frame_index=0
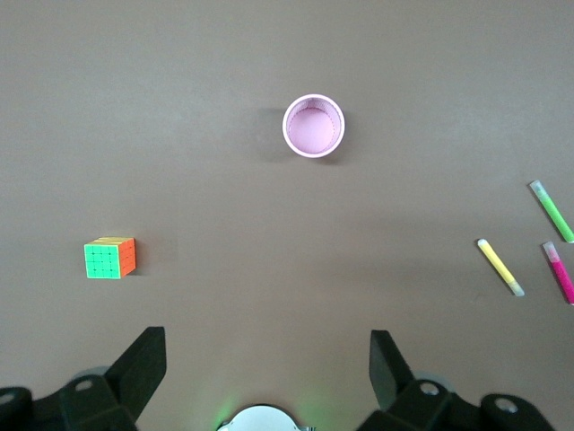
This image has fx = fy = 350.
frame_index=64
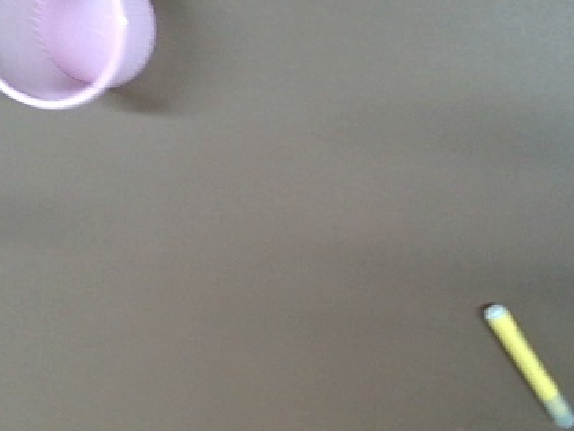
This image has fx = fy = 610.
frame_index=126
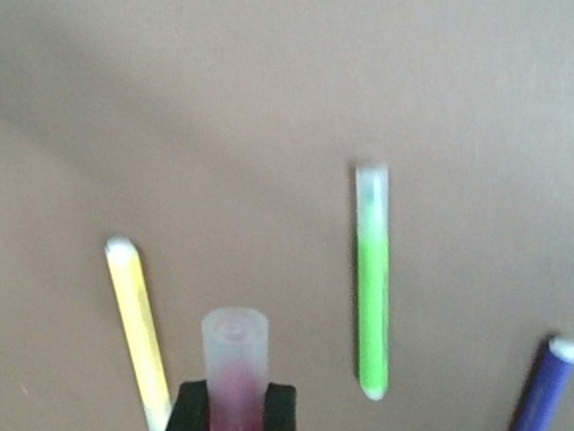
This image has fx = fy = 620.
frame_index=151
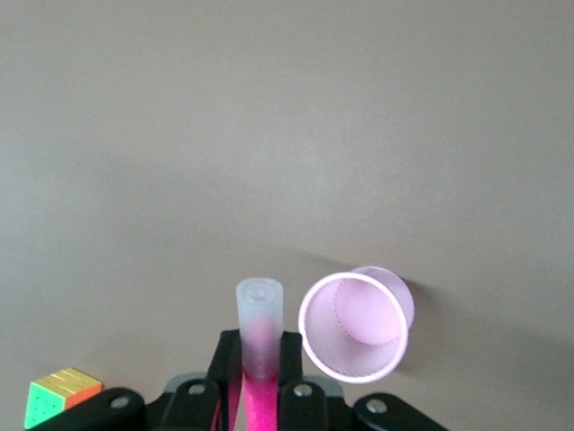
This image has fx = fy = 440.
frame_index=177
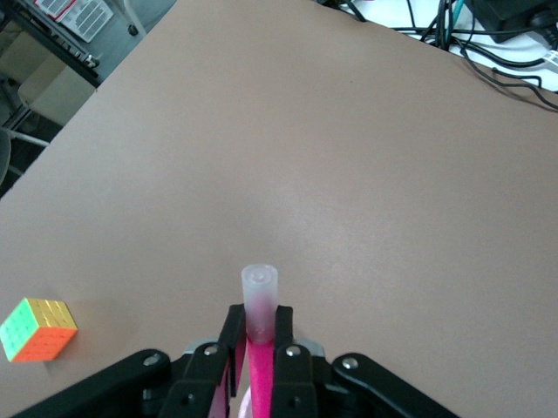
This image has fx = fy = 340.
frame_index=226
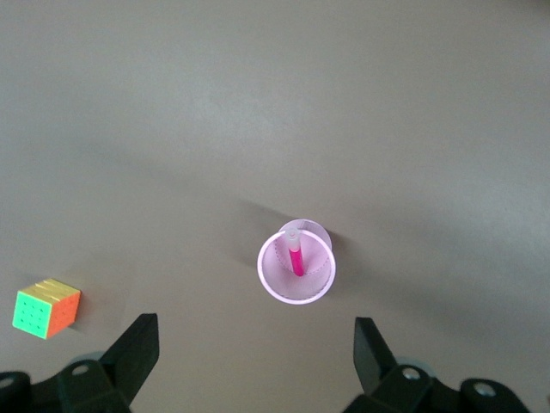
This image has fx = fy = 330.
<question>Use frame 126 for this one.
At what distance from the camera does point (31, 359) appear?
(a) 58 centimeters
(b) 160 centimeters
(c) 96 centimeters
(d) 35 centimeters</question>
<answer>d</answer>
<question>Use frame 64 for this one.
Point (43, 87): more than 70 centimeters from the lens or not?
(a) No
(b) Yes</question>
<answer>a</answer>
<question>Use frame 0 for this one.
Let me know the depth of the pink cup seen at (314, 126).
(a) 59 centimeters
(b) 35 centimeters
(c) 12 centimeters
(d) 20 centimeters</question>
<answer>a</answer>
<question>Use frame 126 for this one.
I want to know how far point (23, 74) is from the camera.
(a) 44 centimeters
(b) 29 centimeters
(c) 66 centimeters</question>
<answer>b</answer>
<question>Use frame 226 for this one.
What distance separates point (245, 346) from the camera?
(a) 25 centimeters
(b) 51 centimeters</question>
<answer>b</answer>
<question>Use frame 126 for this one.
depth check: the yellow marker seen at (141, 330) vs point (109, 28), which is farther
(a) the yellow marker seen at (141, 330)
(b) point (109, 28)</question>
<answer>a</answer>
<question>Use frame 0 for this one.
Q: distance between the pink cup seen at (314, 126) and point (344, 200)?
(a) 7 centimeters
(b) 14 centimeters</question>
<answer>b</answer>
